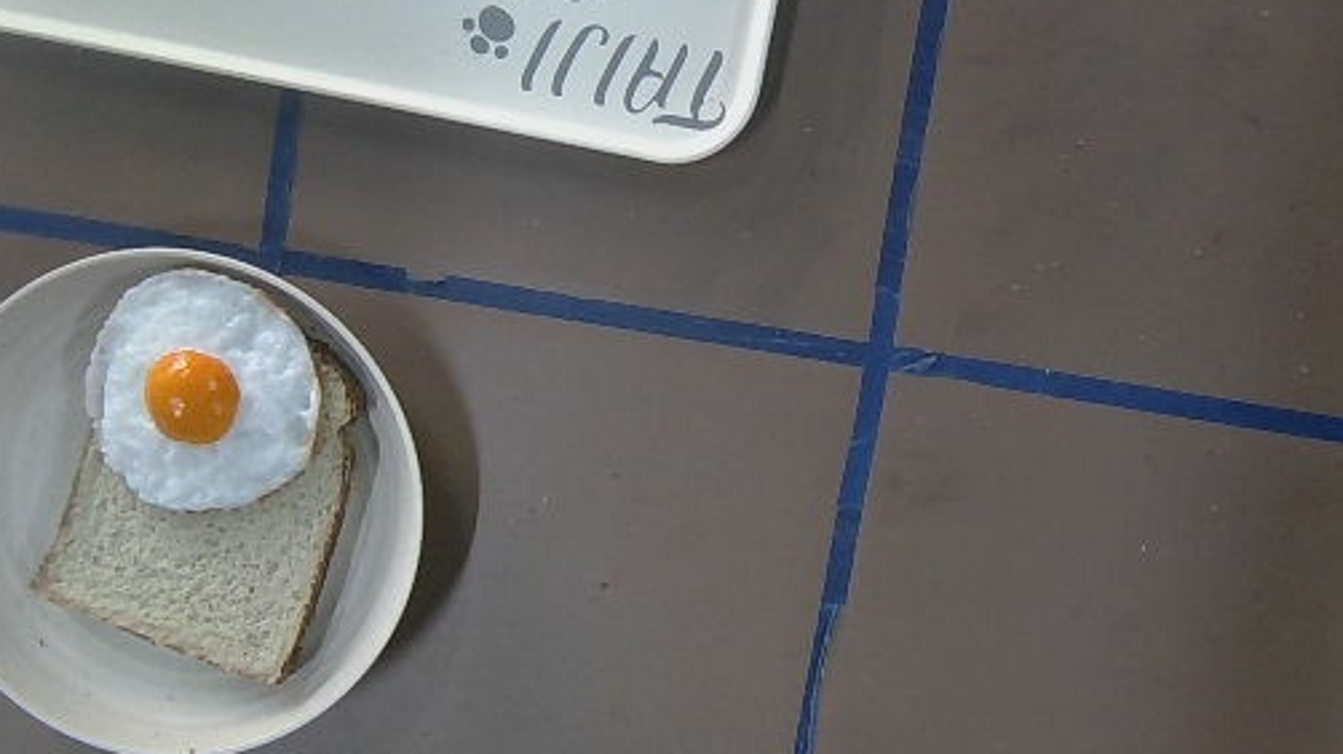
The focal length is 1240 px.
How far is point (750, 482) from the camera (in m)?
0.495
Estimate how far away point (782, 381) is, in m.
0.491
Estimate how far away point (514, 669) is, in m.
0.502
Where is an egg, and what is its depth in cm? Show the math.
Location: (199, 389)
Edge pixels: (203, 271), (203, 509)
Size in the image = 509 − 271 = 238 px
True size ≈ 9.0 cm
Depth = focal length × true size / size in the image = 1240 × 9.0 / 238 = 46.9 cm
